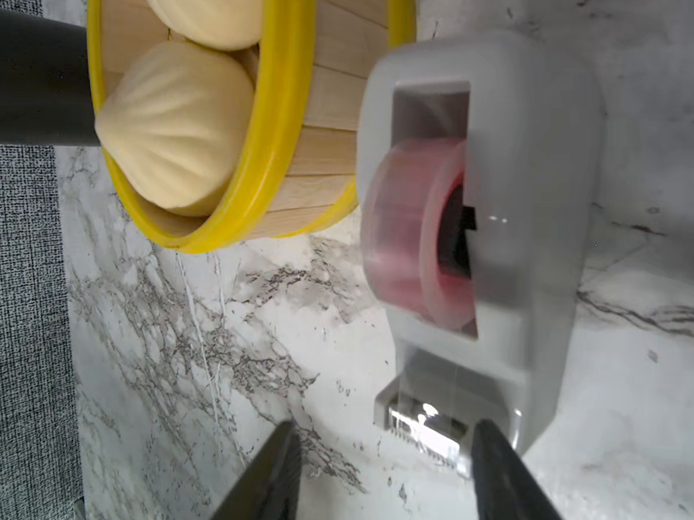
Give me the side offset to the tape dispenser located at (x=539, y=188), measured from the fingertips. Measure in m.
0.035 metres right, approximately.
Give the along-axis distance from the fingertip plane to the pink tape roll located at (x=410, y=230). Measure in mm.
19 millimetres in the pointing direction.
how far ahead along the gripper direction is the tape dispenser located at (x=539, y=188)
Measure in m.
0.024 metres forward.
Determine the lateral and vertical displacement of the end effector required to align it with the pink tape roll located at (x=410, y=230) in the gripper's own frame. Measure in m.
Shift 0.005 metres right and 0.046 metres up.
